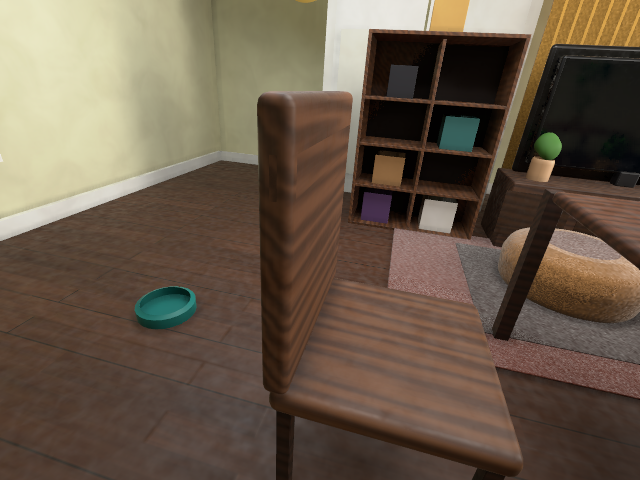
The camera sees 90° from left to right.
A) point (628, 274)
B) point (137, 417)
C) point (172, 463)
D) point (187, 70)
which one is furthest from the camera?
point (187, 70)

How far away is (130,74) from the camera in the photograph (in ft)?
9.219

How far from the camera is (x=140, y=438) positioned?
984 millimetres

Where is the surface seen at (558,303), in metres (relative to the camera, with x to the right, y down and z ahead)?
(1.217, 0.324, 1.636)

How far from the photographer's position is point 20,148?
2089 millimetres

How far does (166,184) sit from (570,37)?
11.728ft

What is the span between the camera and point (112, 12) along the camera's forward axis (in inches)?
100.50

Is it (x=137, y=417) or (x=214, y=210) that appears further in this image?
(x=214, y=210)

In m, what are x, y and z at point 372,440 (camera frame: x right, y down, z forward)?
(0.168, 0.641, 1.024)

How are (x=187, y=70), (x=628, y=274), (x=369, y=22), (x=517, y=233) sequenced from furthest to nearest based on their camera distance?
(x=187, y=70)
(x=369, y=22)
(x=517, y=233)
(x=628, y=274)

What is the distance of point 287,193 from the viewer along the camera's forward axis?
41.0 cm

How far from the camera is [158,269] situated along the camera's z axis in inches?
72.32

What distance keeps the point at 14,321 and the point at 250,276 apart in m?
1.040

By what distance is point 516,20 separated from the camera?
2.451m

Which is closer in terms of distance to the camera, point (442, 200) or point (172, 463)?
point (172, 463)

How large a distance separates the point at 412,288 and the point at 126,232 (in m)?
1.942

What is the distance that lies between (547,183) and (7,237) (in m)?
3.575

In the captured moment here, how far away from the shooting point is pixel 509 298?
137.2cm

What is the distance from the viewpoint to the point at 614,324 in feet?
5.263

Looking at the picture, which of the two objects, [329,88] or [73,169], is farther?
[329,88]

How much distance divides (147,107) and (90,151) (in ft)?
2.506

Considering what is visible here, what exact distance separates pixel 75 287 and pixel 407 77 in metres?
2.340

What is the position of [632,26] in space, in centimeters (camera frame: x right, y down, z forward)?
(210.5, -143.8, 215.9)
